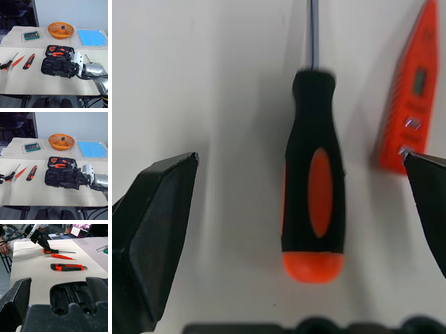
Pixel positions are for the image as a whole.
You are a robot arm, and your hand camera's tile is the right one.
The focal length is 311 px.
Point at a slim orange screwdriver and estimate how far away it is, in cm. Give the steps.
Location: (414, 103)
Endpoints: (397, 71), (436, 79)
Size in the image = √((436 − 397)² + (79 − 71)²) = 40 px
Actual size ≈ 1.7 cm
Depth = focal length × actual size / size in the image = 311 × 1.7 / 40 = 13.2 cm
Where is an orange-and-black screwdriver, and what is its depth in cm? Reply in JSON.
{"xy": [313, 185], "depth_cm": 11.0}
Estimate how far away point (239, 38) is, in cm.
13.9
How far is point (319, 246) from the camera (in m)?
0.104
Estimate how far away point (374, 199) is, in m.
0.122
